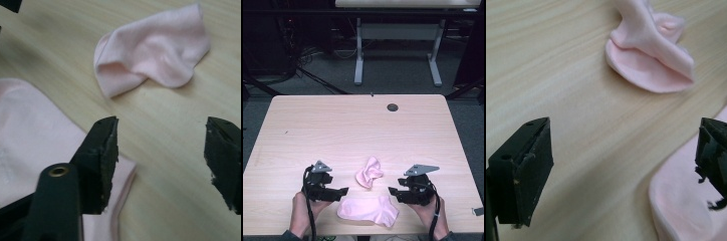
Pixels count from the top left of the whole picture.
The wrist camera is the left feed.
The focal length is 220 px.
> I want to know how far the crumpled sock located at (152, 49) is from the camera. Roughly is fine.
184 mm.
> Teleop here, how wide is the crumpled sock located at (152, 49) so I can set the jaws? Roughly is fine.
52 mm.
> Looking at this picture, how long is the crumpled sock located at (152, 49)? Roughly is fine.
101 mm.
